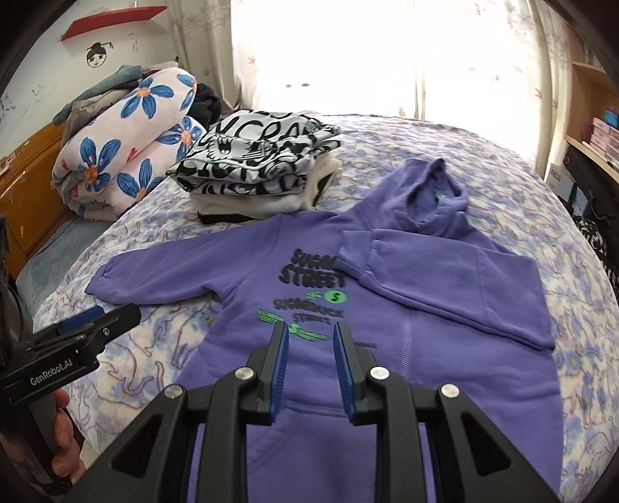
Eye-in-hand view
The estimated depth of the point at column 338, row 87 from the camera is 104.8 centimeters.
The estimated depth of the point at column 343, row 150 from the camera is 66.2 centimeters.
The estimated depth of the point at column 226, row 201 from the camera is 43.8 centimeters.
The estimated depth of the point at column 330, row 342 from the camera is 26.0 centimeters.
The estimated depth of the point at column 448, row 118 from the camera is 92.0 centimeters.
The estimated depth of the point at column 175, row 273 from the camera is 34.3 centimeters.
